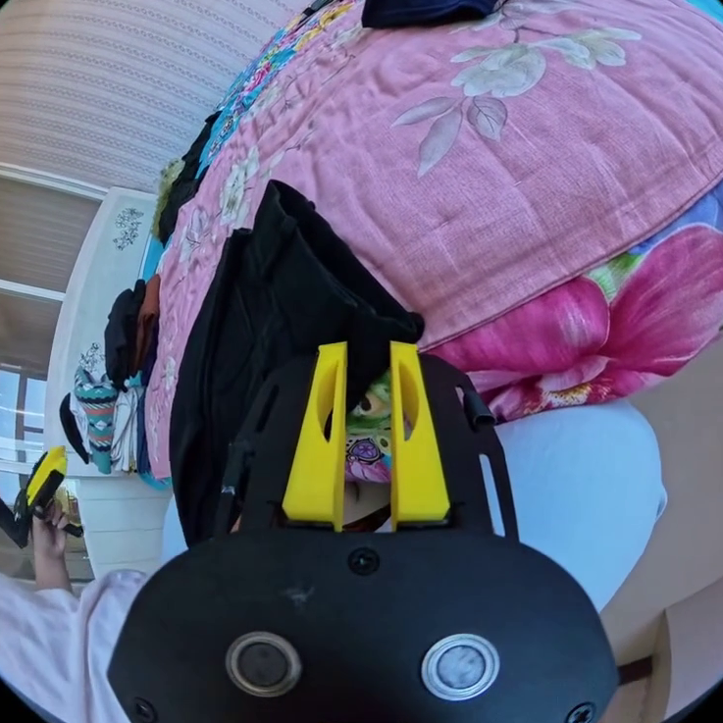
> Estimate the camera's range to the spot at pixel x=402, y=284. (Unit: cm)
The depth is 17.9cm.
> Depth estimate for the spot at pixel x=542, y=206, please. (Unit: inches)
4.7in.
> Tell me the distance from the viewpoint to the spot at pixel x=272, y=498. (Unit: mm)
Roughly 63mm.
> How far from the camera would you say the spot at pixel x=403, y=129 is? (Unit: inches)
I'd estimate 7.0in.
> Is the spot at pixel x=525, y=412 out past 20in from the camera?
nope
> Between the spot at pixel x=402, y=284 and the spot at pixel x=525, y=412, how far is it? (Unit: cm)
12.3cm
